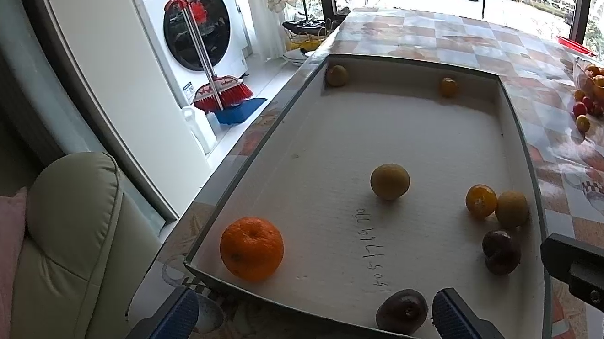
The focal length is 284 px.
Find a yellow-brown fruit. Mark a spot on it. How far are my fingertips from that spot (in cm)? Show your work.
Where the fingertips would meet: pixel (313, 282), depth ≈ 13.1 cm
Yellow-brown fruit: pixel (390, 181), depth ≈ 18.4 cm
Ahead = object depth − fingertip depth = 18.4 − 13.1 = 5.3 cm
Right of the fingertips ≈ 5.2 cm
Down from the fingertips ≈ -5.3 cm
Distance = √(ahead² + right² + down²) = √(5.3² + 5.2² + (-5.3)²) = 9.1 cm
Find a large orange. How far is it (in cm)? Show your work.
Location: (251, 247)
Opposite edges: (226, 227), (277, 269)
Size in the image = √((277 − 226)² + (269 − 227)²) = 66 px
Actual size ≈ 3.8 cm
Distance from the camera = focal length × actual size ÷ size in the image = 284 × 3.8 ÷ 66 = 16.4 cm
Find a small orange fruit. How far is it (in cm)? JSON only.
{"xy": [481, 200], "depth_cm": 16.6}
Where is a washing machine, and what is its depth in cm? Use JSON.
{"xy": [213, 25], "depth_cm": 120.6}
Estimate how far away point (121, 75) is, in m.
0.61
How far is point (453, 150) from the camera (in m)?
0.22
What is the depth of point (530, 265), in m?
0.14
